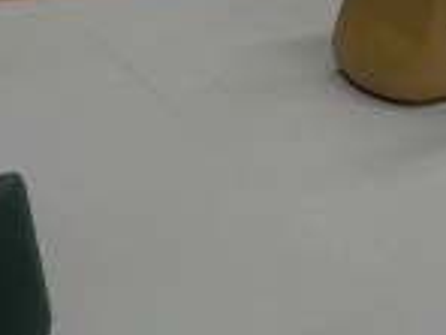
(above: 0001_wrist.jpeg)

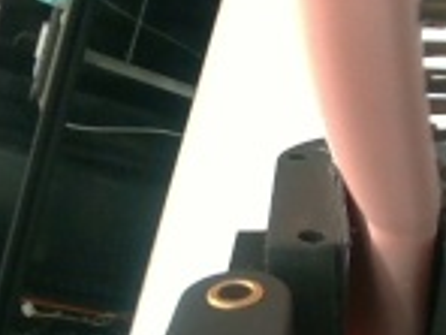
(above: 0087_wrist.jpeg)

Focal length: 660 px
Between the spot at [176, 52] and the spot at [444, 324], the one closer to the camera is the spot at [444, 324].
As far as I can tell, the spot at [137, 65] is 170 cm from the camera.
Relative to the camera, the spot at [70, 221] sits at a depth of 170 cm.
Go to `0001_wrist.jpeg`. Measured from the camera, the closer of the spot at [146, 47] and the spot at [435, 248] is the spot at [435, 248].
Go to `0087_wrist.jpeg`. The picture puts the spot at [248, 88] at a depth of 34 cm.
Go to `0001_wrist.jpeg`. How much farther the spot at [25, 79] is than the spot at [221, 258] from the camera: 11 cm.
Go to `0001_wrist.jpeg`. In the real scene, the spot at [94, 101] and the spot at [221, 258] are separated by 12 cm, point to point.
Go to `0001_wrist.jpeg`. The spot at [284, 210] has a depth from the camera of 23 cm.
